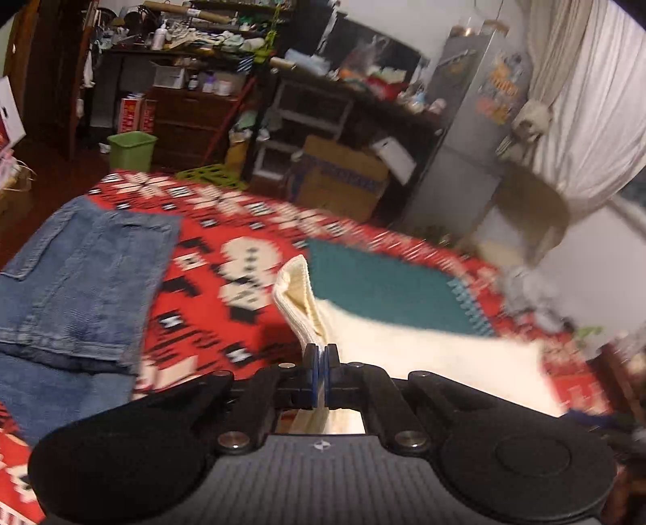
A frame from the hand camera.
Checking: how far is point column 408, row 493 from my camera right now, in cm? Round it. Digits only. 4
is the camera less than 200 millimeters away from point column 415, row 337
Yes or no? no
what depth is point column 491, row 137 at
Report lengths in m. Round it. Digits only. 1.39
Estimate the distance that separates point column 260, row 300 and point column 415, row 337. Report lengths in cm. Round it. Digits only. 18
